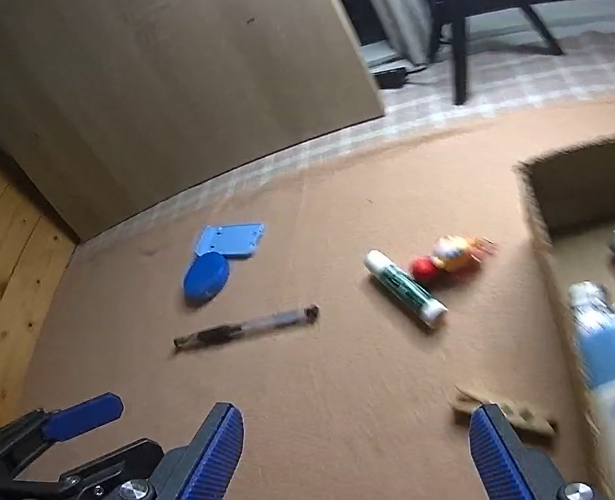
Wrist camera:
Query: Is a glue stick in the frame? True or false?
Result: True.
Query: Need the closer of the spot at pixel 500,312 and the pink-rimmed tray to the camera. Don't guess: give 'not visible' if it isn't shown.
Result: not visible
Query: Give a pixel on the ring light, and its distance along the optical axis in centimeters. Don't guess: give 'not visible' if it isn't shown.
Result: not visible
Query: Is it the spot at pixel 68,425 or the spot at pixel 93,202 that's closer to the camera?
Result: spot at pixel 68,425
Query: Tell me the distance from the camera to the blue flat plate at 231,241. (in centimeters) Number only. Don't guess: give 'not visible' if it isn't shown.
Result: 39.7
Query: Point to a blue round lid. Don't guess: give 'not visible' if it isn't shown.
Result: 206,275
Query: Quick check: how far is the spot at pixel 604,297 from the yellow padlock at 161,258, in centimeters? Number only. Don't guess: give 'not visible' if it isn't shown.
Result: not visible
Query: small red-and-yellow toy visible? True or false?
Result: True.
